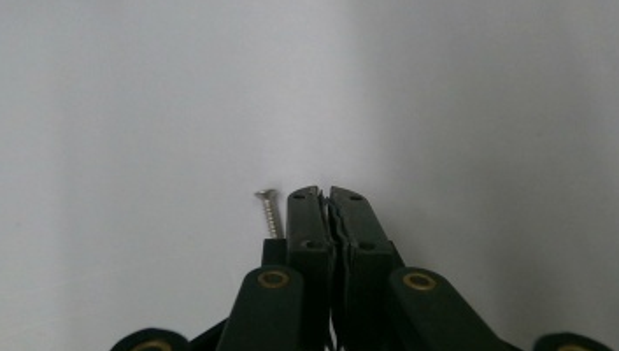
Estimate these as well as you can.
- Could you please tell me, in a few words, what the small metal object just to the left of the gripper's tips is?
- A silver screw
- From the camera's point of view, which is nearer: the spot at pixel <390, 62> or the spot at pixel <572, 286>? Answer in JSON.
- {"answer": "spot at pixel <572, 286>"}
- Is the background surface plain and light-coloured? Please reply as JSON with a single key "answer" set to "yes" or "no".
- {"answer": "yes"}
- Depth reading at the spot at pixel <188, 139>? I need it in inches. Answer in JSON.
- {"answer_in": 5}
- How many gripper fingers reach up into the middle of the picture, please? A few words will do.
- Two fingers
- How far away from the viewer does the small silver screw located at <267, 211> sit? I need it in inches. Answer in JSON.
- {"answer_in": 5}
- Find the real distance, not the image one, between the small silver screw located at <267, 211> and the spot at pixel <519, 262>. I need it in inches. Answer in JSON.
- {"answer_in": 3}
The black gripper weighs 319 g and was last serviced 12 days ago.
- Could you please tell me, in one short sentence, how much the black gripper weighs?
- The black gripper weighs 319 g.
